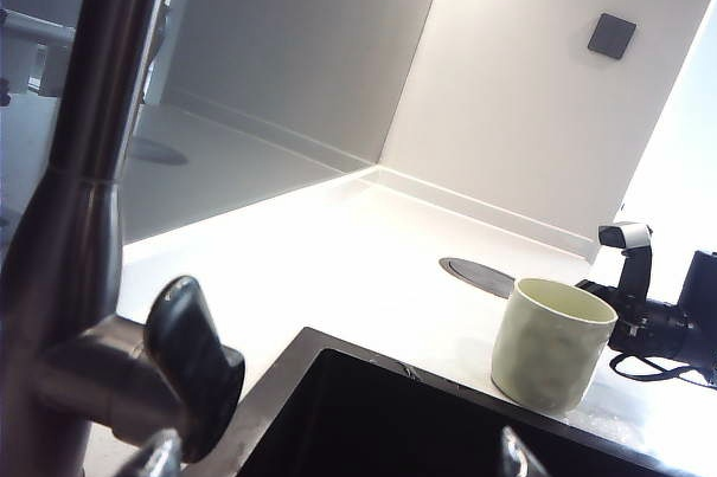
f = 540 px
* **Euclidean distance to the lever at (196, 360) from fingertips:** 0.075 m
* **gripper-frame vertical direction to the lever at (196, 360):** down
